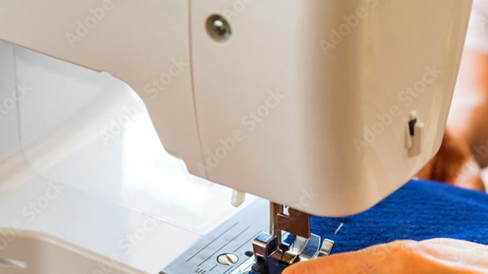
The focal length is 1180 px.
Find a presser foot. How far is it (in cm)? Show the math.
Position in the image: (285, 250)
Opposite edges: (254, 272), (309, 223)
Size in the image = √((309 - 254)² + (272 - 223)²) = 74 px
Physical size ≈ 3.2 cm
Distance = focal length · physical size / size in the image = 1180 · 3.2 / 74 = 51.0 cm
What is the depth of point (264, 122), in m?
0.454
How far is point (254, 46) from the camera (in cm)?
44.0
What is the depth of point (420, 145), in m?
0.471
